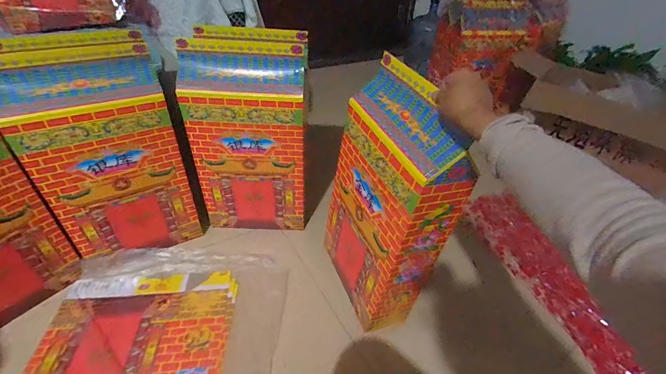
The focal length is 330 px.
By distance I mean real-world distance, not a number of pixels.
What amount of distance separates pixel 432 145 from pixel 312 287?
59.9 cm

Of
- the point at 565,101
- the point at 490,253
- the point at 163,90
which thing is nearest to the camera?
the point at 565,101

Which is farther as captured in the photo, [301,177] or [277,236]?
[277,236]

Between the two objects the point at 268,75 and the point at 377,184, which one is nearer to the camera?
the point at 377,184

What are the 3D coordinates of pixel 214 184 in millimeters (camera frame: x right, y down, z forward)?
(-364, -8, 1021)

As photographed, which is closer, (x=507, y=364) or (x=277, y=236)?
(x=507, y=364)

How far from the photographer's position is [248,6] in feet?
3.545

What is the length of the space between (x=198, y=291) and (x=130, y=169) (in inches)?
15.12

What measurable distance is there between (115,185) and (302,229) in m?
0.568

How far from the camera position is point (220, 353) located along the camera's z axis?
82.6 centimetres

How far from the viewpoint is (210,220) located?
1.112 m

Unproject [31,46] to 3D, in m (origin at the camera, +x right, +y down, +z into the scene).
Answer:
(-0.664, -0.310, 0.732)

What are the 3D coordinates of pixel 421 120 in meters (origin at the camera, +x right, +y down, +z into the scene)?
(0.163, -0.122, 0.612)

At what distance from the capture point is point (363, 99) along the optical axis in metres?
0.730

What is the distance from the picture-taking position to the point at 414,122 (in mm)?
628

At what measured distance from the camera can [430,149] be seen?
57.1 centimetres

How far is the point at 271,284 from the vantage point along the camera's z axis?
98.8 centimetres

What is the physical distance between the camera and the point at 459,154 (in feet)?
1.741

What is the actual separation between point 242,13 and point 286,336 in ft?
3.276

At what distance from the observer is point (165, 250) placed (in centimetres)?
102.6

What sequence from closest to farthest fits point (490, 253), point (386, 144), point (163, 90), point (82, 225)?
point (386, 144), point (163, 90), point (82, 225), point (490, 253)

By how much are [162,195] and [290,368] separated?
1.933ft

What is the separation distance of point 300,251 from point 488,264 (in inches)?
24.88
